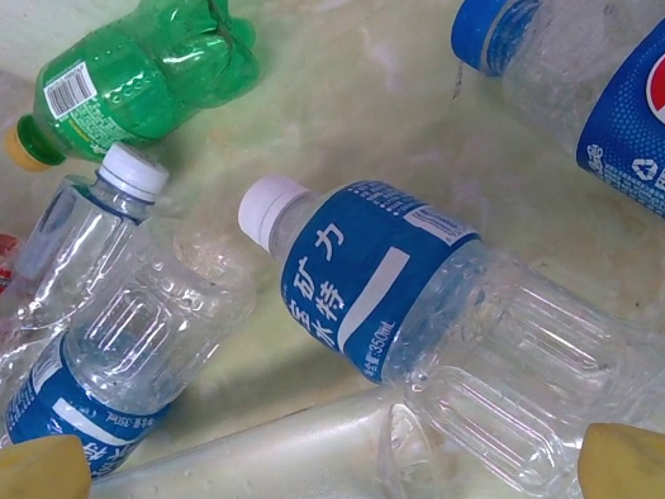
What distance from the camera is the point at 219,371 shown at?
24.6cm

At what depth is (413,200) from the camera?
0.165 m

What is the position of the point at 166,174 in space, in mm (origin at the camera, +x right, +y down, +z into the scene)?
(-85, -38, 251)

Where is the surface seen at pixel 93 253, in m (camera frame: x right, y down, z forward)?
(-0.119, 0.002, 0.241)

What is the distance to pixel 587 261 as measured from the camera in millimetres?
184

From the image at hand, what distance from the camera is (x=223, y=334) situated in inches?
9.08

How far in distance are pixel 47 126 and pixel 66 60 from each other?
37mm

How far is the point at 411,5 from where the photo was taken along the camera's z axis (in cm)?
23.5

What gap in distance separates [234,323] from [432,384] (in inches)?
4.70

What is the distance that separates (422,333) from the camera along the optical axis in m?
0.143

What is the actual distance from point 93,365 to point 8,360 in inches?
3.39

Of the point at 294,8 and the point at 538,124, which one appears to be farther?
the point at 294,8

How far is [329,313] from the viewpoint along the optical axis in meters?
0.159

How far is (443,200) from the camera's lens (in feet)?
0.695

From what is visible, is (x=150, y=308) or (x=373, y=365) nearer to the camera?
(x=373, y=365)

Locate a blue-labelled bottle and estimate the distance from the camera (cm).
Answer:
[383, 280], 14.9 cm

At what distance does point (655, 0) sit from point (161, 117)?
8.34 inches

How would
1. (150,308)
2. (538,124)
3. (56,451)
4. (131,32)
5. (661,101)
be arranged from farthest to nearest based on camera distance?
1. (131,32)
2. (150,308)
3. (538,124)
4. (661,101)
5. (56,451)
